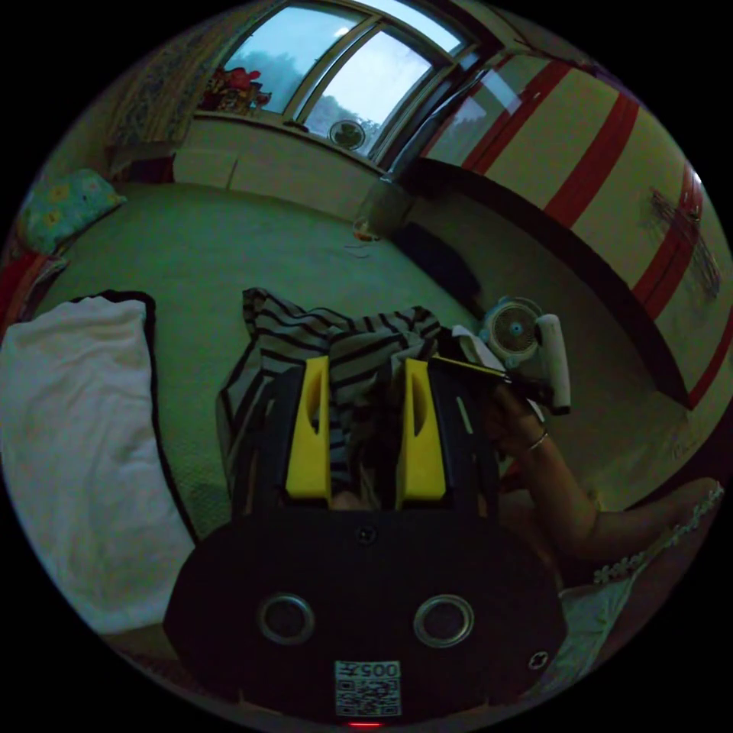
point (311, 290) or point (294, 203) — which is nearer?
point (311, 290)

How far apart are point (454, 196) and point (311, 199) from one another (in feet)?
4.232

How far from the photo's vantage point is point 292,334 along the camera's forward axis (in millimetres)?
446

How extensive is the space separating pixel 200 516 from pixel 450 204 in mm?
2424

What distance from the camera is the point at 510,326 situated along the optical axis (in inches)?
43.54

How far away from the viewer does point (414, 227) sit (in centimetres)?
174.1

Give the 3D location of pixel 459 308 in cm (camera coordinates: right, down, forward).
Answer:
(65.5, -48.8, 146.5)

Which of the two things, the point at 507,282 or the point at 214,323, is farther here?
the point at 507,282

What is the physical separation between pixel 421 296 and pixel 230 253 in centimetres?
96.3

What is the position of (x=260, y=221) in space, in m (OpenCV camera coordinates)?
(-0.552, -0.772, 0.838)

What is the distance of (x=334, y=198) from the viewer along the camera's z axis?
4.842 ft

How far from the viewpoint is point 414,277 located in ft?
4.428

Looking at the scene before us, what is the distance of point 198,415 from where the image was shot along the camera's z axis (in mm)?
276

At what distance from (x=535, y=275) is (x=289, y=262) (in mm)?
1700

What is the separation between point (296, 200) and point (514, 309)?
180.9 centimetres

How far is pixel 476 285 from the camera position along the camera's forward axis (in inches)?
61.07

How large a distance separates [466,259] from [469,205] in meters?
0.547

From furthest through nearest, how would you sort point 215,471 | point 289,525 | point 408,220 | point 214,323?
point 408,220, point 214,323, point 215,471, point 289,525

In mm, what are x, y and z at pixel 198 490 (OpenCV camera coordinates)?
(-241, 163, 218)

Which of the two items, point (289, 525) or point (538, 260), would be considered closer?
point (289, 525)

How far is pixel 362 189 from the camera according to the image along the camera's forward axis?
150.2 cm

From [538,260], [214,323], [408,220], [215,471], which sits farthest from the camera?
[408,220]

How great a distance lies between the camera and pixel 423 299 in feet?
3.745
